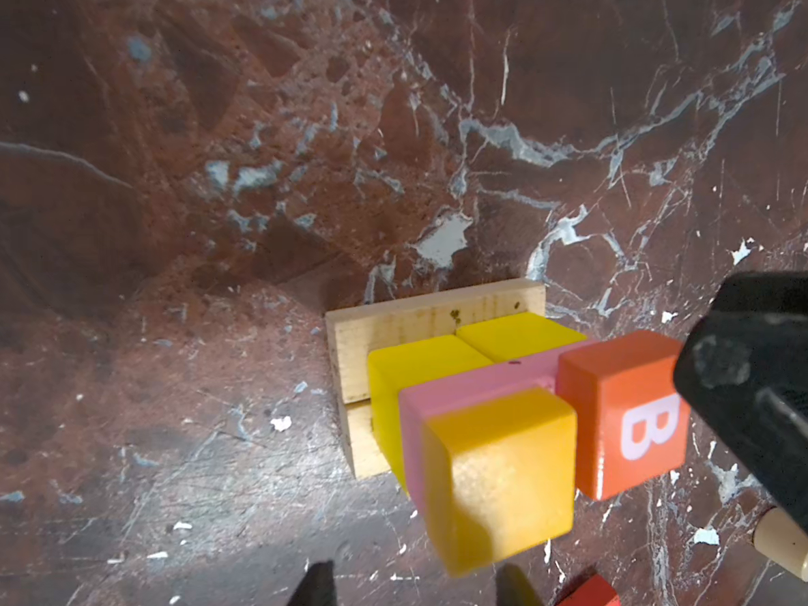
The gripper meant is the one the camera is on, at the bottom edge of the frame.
Q1. Is the pointing axis of your fingers within 1.4 cm of the orange cube at pixel [500, 475]? Reply YES or NO.
A1. NO

